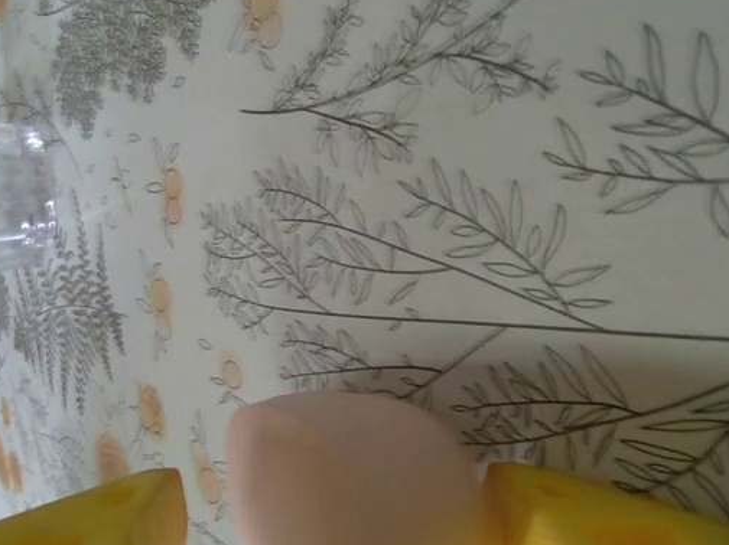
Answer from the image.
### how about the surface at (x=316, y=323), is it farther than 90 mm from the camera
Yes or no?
yes

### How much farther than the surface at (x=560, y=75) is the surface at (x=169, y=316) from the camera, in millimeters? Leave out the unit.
91

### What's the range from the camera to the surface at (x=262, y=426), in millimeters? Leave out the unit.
102

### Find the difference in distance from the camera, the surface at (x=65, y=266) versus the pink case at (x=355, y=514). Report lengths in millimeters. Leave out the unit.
147

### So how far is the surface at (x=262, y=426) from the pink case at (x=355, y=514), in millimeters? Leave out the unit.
24

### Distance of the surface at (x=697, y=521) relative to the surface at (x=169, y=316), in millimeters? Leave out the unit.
146

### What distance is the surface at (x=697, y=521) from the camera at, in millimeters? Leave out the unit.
72

